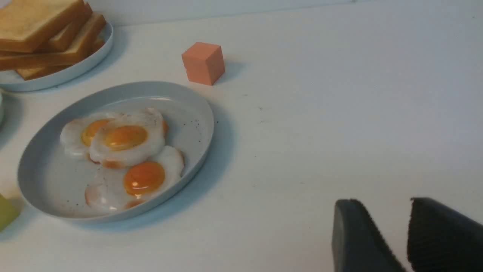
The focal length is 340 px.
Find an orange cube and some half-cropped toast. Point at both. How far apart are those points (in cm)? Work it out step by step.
Orange cube: pixel (203, 62), depth ≈ 39.2 cm
Half-cropped toast: pixel (45, 33), depth ≈ 43.1 cm
Offset across the image ≈ 20.8 cm
Depth offset = 43.1 − 39.2 = 3.9 cm
Straight-line distance = √(offset across the image² + depth offset²) = √(20.8² + 3.9²) = 21.2 cm
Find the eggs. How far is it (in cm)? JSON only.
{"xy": [126, 140], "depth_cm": 32.9}
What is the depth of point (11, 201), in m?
0.317
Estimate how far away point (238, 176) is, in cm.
30.8
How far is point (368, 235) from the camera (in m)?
0.090
